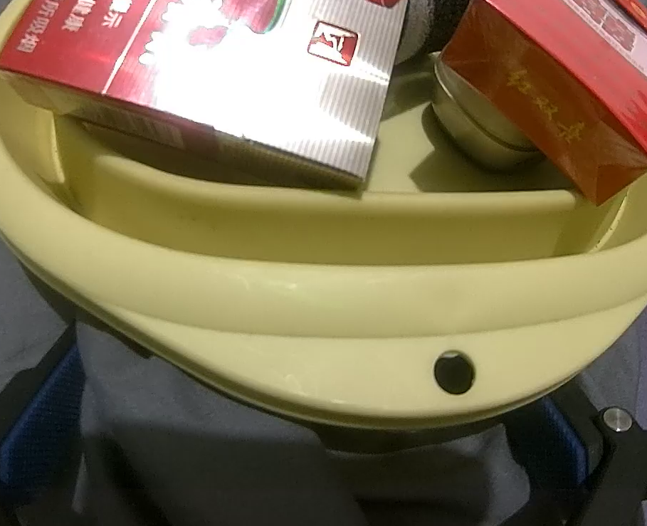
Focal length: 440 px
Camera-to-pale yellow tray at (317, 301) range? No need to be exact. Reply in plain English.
Looks like 6 centimetres.
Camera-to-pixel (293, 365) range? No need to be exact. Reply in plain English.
Looks like 6 centimetres.
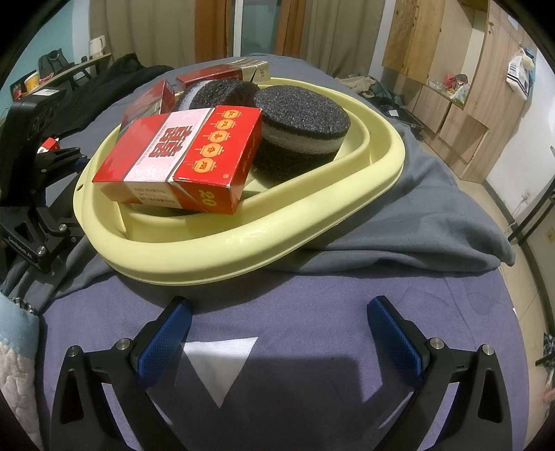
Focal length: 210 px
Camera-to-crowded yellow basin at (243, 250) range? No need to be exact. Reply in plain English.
Looks like 8 centimetres.
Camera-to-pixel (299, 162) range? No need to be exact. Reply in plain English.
Looks like 13 centimetres.
